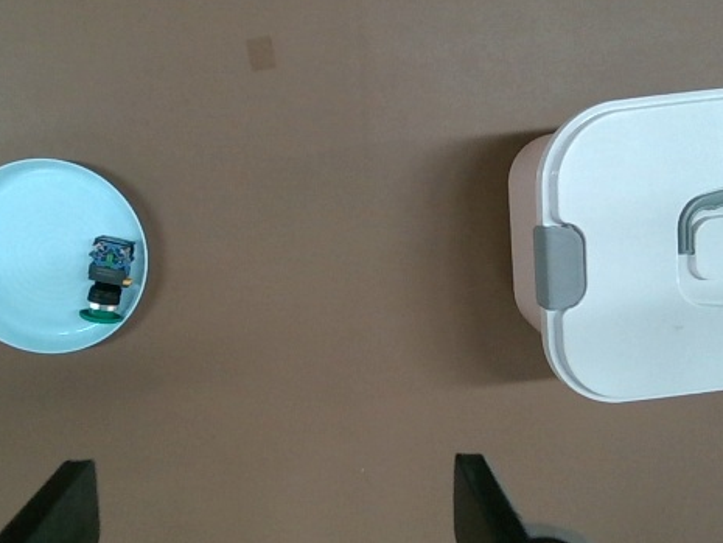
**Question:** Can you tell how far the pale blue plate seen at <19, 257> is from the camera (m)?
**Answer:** ~0.551 m.

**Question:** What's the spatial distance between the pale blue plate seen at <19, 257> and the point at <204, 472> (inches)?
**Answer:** ~11.2 in.

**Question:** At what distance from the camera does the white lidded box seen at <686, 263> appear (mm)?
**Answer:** ~486 mm.

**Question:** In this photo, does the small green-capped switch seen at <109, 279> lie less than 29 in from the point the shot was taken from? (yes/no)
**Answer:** Yes.

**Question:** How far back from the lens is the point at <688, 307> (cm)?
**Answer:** ~49.3 cm.

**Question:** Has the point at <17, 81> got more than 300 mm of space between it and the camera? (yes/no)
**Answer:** Yes.

